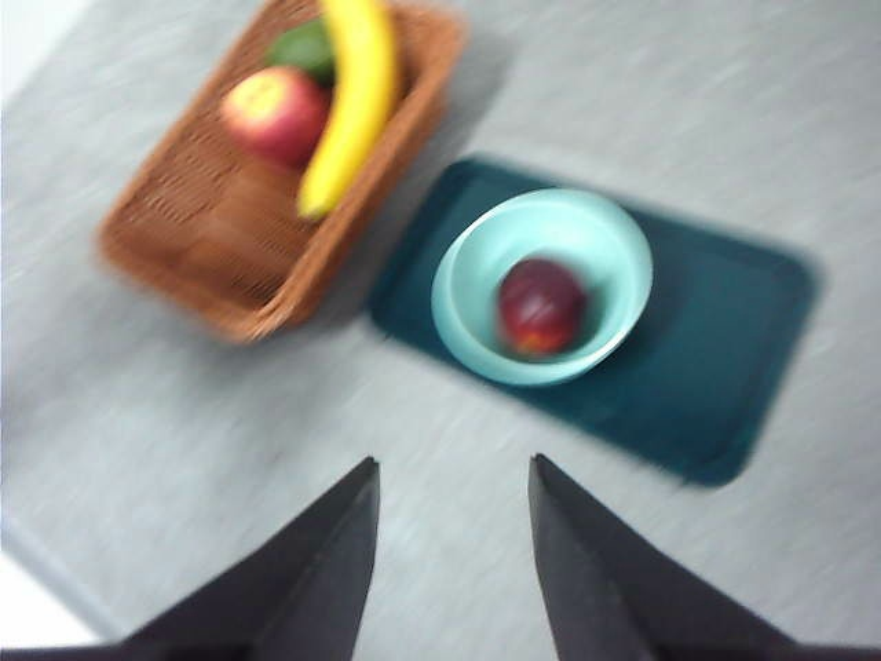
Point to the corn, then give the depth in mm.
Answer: I can't spot any corn.
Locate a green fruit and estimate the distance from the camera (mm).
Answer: (304, 48), 496 mm
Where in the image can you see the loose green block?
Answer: No loose green block in view, so I can't say.
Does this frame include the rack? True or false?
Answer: False.
